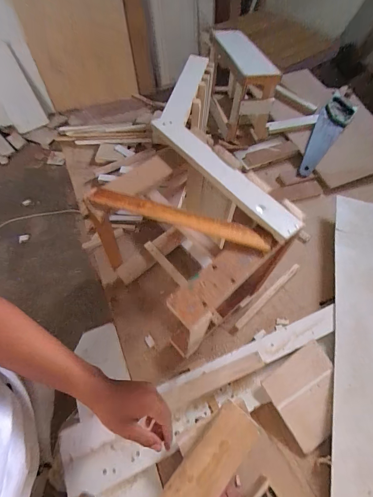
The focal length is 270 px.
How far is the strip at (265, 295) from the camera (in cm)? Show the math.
Opposite edges: (230, 332), (298, 264)
True size ≈ 25.2 cm
Size in pixels = √((298 − 230)² + (332 − 264)²) = 96 px
Depth = focal length × true size ÷ size in pixels = 270 × 25.2 ÷ 96 = 70.9 cm
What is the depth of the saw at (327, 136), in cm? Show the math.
Opposite edges: (351, 103), (297, 175)
True size ≈ 32.4 cm
Size in pixels = √((351 − 297)² + (175 − 103)²) = 90 px
Depth = focal length × true size ÷ size in pixels = 270 × 32.4 ÷ 90 = 97.2 cm
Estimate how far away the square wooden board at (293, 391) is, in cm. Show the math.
Opposite edges: (283, 363), (328, 436)
True size ≈ 18.3 cm
Size in pixels = √((328 − 283)² + (436 − 363)²) = 86 px
Depth = focal length × true size ÷ size in pixels = 270 × 18.3 ÷ 86 = 57.5 cm
